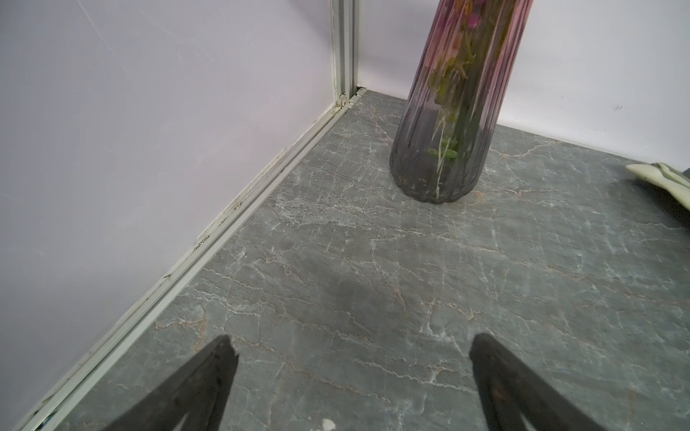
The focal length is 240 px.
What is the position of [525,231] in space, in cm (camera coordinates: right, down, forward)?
(18.5, 1.8, 25.3)

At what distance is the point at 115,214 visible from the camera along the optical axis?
0.203 m

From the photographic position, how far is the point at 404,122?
0.246 meters

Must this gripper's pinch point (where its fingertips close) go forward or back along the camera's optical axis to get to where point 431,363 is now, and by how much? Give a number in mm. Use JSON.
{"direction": "forward", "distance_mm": 89}

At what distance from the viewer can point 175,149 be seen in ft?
0.766

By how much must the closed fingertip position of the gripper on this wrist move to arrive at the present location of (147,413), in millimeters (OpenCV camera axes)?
(-50, -4, -35)

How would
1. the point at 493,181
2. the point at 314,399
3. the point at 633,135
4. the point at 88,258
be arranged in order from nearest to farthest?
1. the point at 314,399
2. the point at 88,258
3. the point at 493,181
4. the point at 633,135

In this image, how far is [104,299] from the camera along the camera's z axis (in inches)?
8.26

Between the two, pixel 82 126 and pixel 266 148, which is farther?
pixel 266 148

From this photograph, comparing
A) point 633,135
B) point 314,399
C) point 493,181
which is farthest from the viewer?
point 633,135

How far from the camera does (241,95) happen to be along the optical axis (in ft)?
0.927

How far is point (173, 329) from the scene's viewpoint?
0.200 metres

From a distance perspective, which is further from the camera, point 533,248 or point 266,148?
point 266,148

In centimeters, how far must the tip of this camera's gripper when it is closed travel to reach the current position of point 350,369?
10.6

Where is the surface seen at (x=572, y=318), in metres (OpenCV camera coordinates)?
(0.188, 0.083, 0.202)

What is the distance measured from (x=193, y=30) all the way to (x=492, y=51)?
0.254 meters

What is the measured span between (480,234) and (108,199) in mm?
337

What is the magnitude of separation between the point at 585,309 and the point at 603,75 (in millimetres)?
289

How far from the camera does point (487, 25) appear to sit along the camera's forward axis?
17.0 centimetres

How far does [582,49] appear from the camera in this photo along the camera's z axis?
11.98 inches

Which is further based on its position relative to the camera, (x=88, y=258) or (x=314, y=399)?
(x=88, y=258)

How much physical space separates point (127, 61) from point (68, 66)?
0.115 feet

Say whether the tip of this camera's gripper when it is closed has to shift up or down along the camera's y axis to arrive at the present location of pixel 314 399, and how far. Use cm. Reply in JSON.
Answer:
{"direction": "down", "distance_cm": 7.4}

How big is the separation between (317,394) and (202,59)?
11.52 inches

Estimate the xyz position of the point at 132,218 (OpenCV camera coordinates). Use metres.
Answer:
(-0.192, 0.005, 0.215)

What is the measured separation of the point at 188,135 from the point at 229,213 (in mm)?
99

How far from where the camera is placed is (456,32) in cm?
17.8
